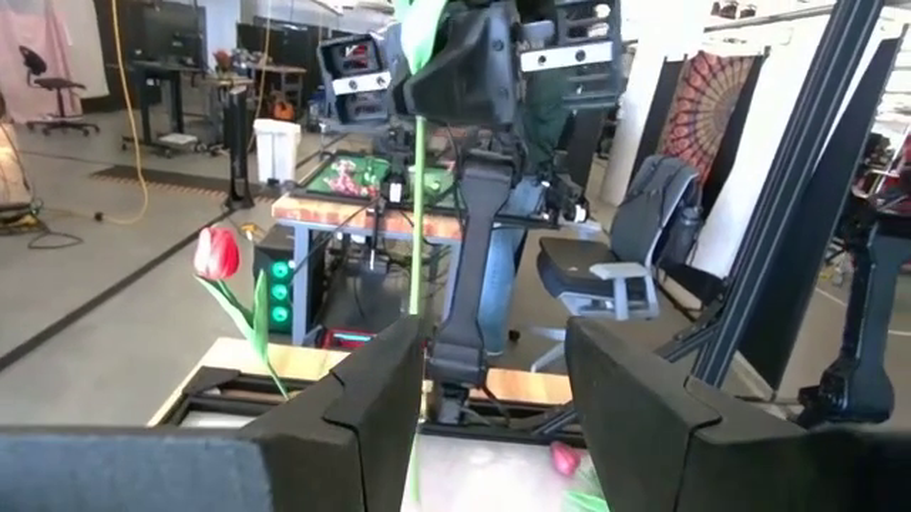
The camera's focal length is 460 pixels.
Seen from the wrist camera, if a straight sideways move brings the gripper against the leaf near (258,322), which side of the leaf, left or right, gets touched?
A: left
B: right
=> B: right
Is the gripper's horizontal pixel coordinate larger or smaller than the leaf's, when x is measured from the left edge of the camera image?
A: larger
B: smaller
=> A: larger
